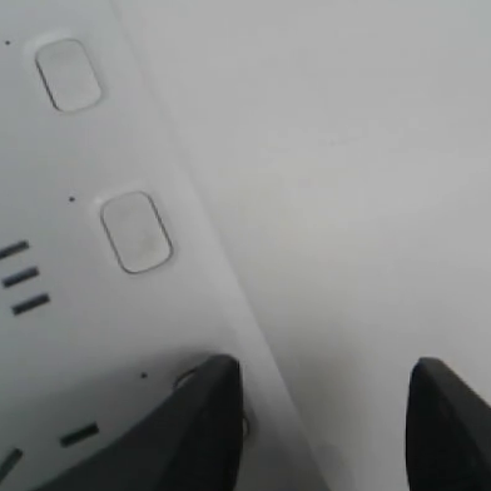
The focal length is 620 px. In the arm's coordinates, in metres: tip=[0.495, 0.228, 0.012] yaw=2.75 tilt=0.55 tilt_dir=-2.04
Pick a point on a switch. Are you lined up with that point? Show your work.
Switch: at (63, 63)
Spot straight below the gripper: (314, 425)
Gap right in the image ≈ -0.061 m
Gap up in the image ≈ 0.081 m
Image right, in the arm's axes = (cos(yaw), sin(yaw)) = (cos(2.75), sin(2.75)) = (-0.924, 0.382)
Image up, in the arm's axes = (-sin(yaw), cos(yaw)) = (-0.382, -0.924)
Move = gap right × image right + gap up × image up = -0.061 × (-0.924, 0.382) + 0.081 × (-0.382, -0.924) = (0.025, -0.098) m
Goal = tip + move = (0.495, 0.228) + (0.025, -0.098) = (0.520, 0.130) m
Distance to move = √(0.025² + (-0.098)²) = 0.101 m
Lined up (within 0.02 m)? 0.101 ≥ 0.02, so no
